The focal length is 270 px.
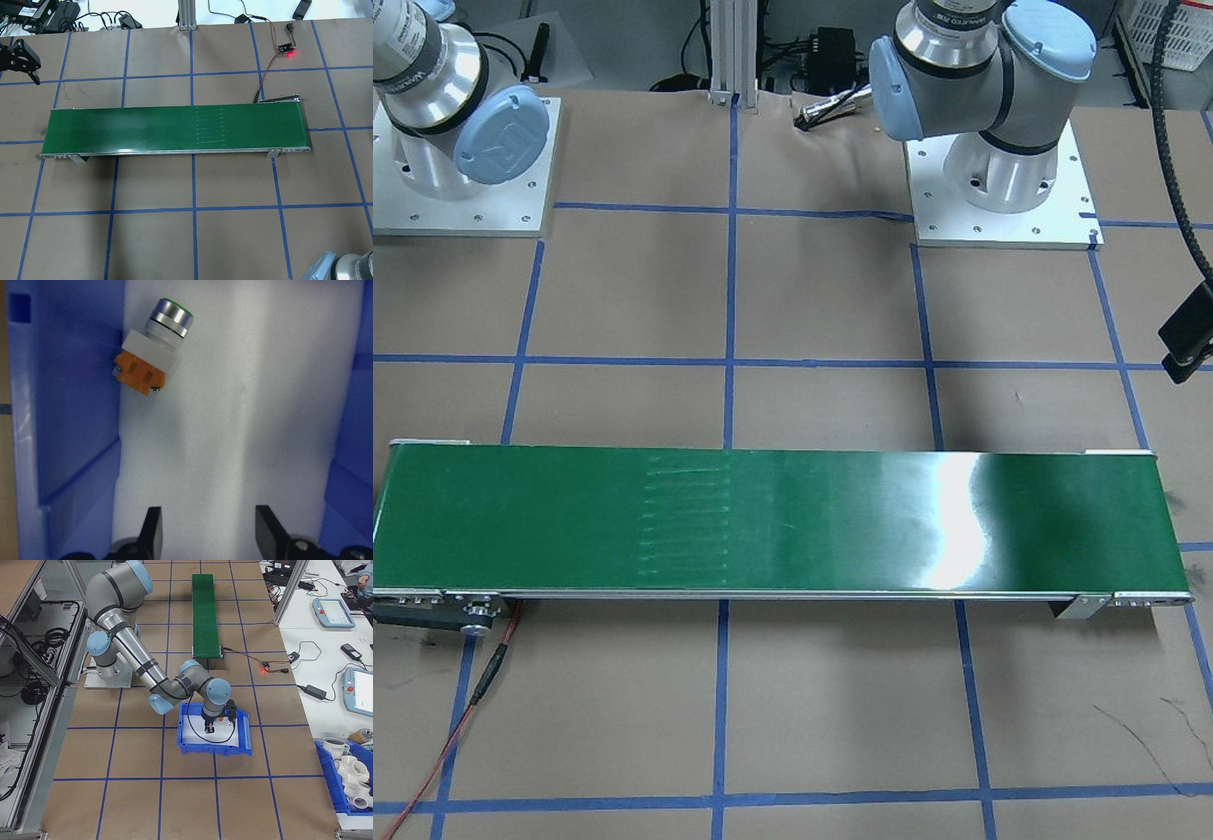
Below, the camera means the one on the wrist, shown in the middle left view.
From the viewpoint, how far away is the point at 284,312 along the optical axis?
214 mm

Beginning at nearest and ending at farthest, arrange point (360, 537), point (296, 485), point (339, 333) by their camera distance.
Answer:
point (360, 537), point (339, 333), point (296, 485)

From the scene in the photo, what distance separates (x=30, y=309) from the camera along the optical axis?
107 mm

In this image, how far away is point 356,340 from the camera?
21.6 cm

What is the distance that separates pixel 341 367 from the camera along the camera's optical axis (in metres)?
0.220

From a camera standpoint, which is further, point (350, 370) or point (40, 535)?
point (350, 370)

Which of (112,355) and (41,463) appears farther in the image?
(112,355)

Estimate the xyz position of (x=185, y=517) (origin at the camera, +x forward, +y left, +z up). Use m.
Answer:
(0.250, 0.004, -0.090)

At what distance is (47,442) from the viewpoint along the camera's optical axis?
0.126 meters

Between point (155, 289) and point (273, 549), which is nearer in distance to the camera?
point (273, 549)

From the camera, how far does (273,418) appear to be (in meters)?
0.230

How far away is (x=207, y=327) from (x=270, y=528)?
0.157 metres

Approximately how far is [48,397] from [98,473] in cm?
8.1

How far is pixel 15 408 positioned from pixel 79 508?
80mm

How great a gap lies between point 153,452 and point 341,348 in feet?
0.587

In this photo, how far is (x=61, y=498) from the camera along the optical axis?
14.0cm

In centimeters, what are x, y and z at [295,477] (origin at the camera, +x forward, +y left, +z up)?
(23.9, -9.5, -5.1)

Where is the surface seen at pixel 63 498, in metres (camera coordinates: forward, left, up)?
(0.142, 0.066, -0.042)

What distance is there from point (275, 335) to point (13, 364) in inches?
7.25

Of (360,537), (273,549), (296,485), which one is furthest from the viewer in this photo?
(296,485)

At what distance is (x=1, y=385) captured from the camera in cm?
24.2

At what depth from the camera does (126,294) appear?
0.213 m

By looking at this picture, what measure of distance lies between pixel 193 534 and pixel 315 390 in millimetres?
168
